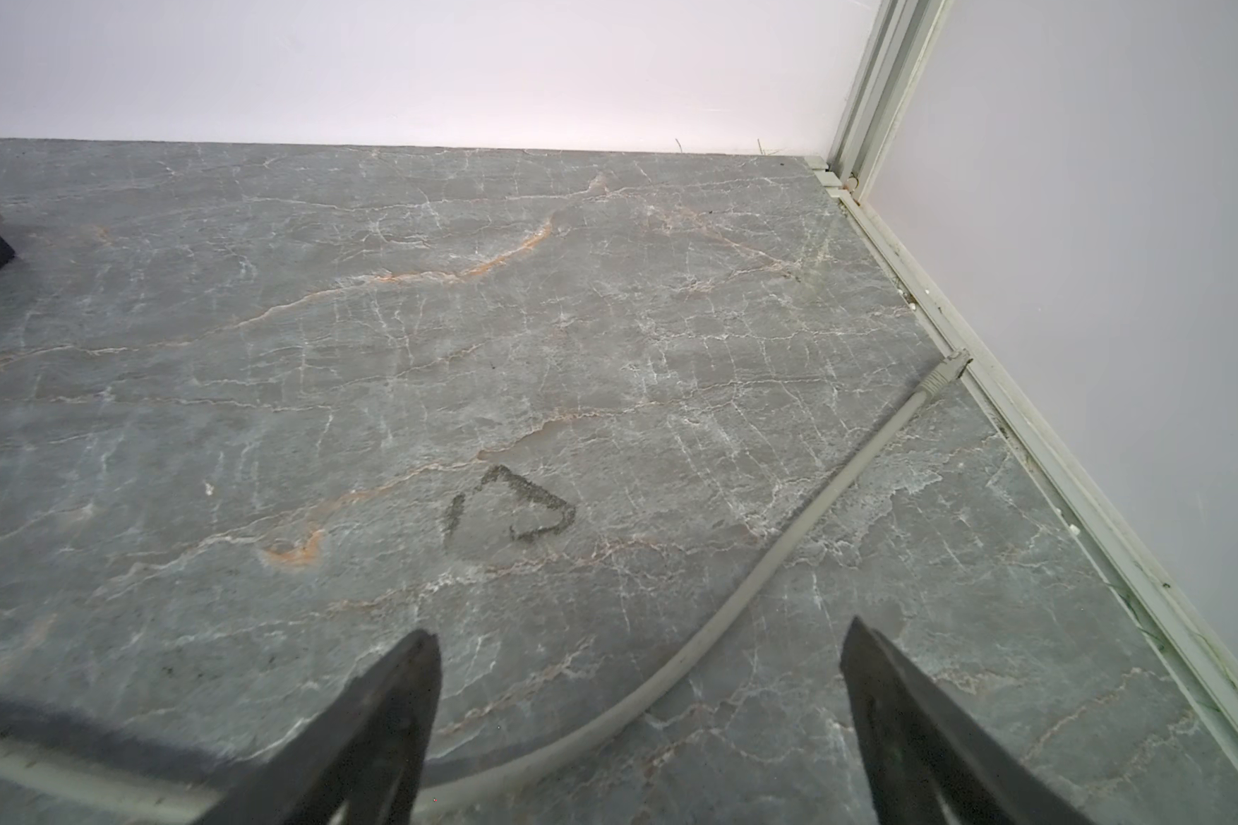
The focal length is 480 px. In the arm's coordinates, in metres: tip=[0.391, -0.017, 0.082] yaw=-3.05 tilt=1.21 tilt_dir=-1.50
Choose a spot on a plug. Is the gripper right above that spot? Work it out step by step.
Plug: pixel (947, 370)
Going straight down, the gripper lands at: (625, 724)
Error right in the picture ≈ 0.169 m
Error up in the picture ≈ 0.149 m
Picture right, in the arm's axes = (cos(yaw), sin(yaw)) = (cos(-3.05), sin(-3.05)) = (-0.996, -0.091)
Picture up, in the arm's axes = (-sin(yaw), cos(yaw)) = (0.091, -0.996)
Move = error right × picture right + error up × picture up = 0.169 × (-0.996, -0.091) + 0.149 × (0.091, -0.996) = (-0.155, -0.164) m
Target = tip + move = (0.391, -0.017) + (-0.155, -0.164) = (0.236, -0.181) m
Distance to move = √((-0.155)² + (-0.164)²) = 0.226 m
Lined up (within 0.02 m)? 0.226 ≥ 0.02, so no
